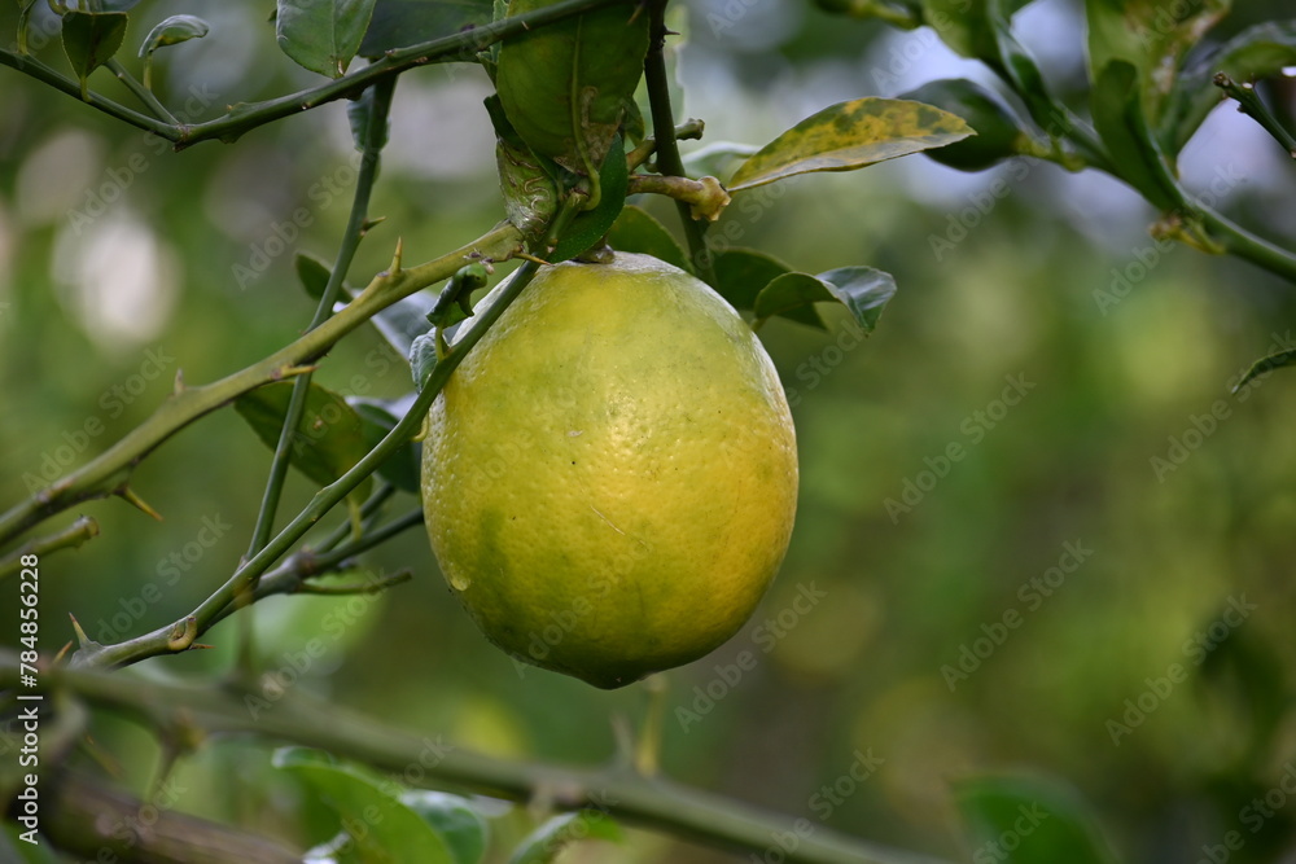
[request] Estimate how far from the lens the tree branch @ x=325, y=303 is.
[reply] About 34.4 cm
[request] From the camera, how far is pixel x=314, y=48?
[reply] About 33.2 cm
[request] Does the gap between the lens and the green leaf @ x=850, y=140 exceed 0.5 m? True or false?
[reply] False
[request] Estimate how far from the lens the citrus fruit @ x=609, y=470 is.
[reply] About 33.7 cm
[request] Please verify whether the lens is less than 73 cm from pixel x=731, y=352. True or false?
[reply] True
